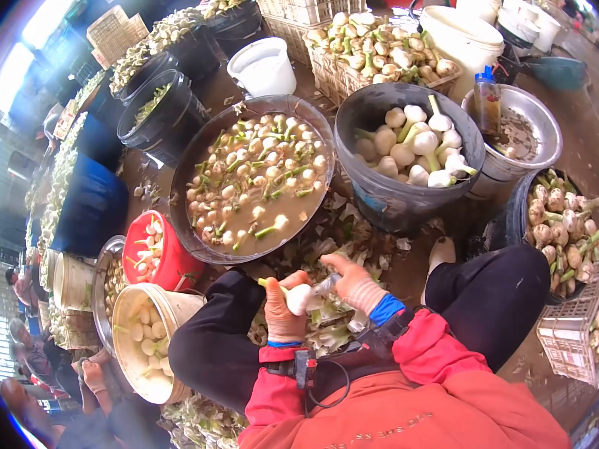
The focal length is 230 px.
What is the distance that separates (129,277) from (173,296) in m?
0.34

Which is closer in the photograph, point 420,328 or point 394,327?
point 420,328

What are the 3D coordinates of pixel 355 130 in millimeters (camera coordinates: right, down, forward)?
(145, -250, 568)

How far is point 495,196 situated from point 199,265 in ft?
3.52

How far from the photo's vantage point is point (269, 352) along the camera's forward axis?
0.35 meters

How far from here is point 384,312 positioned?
1.098 feet

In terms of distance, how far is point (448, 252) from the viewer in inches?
23.04

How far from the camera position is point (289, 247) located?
75.8 cm

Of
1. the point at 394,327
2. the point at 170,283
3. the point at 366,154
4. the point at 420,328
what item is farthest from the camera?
the point at 170,283

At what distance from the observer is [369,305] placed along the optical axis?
0.36 m

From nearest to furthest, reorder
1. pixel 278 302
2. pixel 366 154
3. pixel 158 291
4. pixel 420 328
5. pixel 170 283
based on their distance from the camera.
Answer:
pixel 420 328 < pixel 278 302 < pixel 158 291 < pixel 366 154 < pixel 170 283

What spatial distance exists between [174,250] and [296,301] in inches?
19.12

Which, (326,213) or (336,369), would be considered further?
(326,213)

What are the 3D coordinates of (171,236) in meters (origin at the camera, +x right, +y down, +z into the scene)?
(-0.408, 0.034, 0.655)

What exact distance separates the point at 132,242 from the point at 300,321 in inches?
28.19

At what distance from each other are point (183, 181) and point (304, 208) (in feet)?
1.72

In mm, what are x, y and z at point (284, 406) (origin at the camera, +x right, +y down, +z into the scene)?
(-30, 288, 284)

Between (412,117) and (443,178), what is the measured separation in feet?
0.56

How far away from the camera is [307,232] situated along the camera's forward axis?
762 millimetres

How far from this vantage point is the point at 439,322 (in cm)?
28.7

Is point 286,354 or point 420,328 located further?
point 286,354

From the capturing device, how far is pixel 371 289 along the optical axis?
367 millimetres

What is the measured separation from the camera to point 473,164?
401 mm
